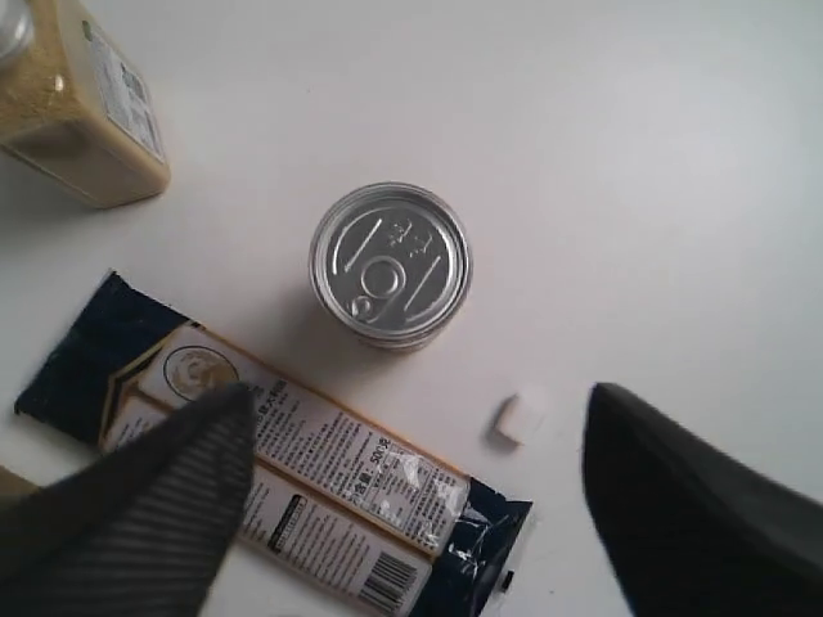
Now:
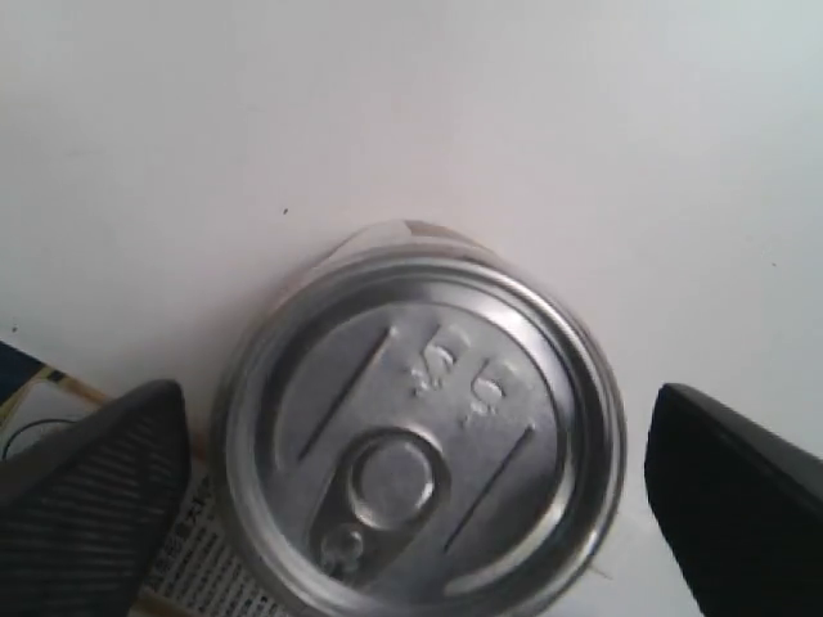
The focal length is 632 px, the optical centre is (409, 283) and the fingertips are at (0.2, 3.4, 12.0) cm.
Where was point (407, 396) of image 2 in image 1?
[387, 245]
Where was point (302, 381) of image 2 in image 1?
[345, 238]
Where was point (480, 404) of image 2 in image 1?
[417, 249]
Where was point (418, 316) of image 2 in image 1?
[392, 214]
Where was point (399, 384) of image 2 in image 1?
[384, 240]
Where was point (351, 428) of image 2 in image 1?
[364, 257]
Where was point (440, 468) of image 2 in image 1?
[401, 274]
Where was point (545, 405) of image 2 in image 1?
[443, 250]
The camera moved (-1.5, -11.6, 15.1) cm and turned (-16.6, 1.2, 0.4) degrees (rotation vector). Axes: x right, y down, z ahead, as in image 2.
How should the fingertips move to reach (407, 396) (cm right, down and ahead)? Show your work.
Match in image 1: (387, 245)
Lens distortion: small
With the camera's turn undone = (387, 245) rotated by (16.6, -1.2, -0.4) degrees = (371, 53)
Disparity in y = 53 - 396 = -343 px
Pixels from centre = 53 - 283 = -230 px
Depth = (focal length · move down - pixels from centre · move ahead) / disparity = (632 · (-11.6) - (-230) · 15.1) / (-343) = (-7331.2 - (-3473)) / (-343) = -3858.2 / (-343) = 11.2 cm
Right of the camera = (x - centre x) · depth / focal length = (407 - 409) · 11.2 / 632 = 0.0 cm
Down from the camera = (y - centre y) · depth / focal length = (396 - 283) · 11.2 / 632 = 2.0 cm
From the fingertips = (right, down, depth) - fingertips = (0.0, 2.0, 11.2) - (0.2, 3.4, 12.0) = (-0.2, -1.4, -0.8) cm
Would the fingertips close on that exact spot? maybe
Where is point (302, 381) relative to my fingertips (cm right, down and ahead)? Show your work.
Match in image 1: (345, 238)
Lens distortion: small
With the camera's turn undone = (345, 238) rotated by (16.6, -1.2, -0.4) degrees = (326, 45)
Disparity in y = 45 - 381 = -336 px
Pixels from centre = 45 - 283 = -238 px
Depth = (focal length · move down - pixels from centre · move ahead) / disparity = (632 · (-11.6) - (-238) · 15.1) / (-336) = (-7331.2 - (-3593.8)) / (-336) = -3737.4 / (-336) = 11.1 cm
Right of the camera = (x - centre x) · depth / focal length = (302 - 409) · 11.1 / 632 = -1.9 cm
Down from the camera = (y - centre y) · depth / focal length = (381 - 283) · 11.1 / 632 = 1.7 cm
From the fingertips = (right, down, depth) - fingertips = (-1.9, 1.7, 11.1) - (0.2, 3.4, 12.0) = (-2.1, -1.7, -0.9) cm
Would the fingertips close on that exact spot? no
